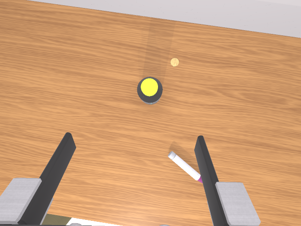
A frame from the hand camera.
range the coin at pixel (174, 62) to the marker at pixel (185, 166): 0.245 m
shallower of the bottle at pixel (149, 90) and the marker at pixel (185, 166): the bottle
the coin at pixel (174, 62) distance to camera: 0.397 m
the point at (258, 176) depth estimate: 0.394 m
camera-to-point at (182, 36) distance: 0.399 m
Euclidean the point at (113, 153)–the bottle at pixel (149, 90): 0.195 m
